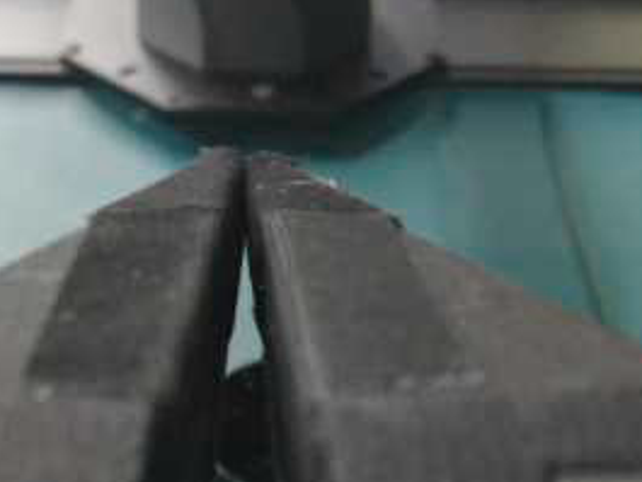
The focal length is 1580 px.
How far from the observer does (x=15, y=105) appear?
0.73 meters

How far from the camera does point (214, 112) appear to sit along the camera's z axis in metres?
0.69

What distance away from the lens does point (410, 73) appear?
0.72m

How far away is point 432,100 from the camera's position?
2.451 ft

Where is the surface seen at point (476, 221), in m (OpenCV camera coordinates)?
(0.064, -0.008, 0.654)

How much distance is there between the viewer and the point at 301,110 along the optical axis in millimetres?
695

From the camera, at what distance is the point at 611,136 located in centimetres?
72.1

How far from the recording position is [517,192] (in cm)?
67.6

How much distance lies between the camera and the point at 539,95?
2.469 ft

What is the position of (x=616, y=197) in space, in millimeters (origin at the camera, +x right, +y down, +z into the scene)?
(126, -19, 675)

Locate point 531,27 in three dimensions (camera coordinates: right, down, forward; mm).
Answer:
(110, -111, 822)

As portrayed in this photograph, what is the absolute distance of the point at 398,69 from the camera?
28.63 inches
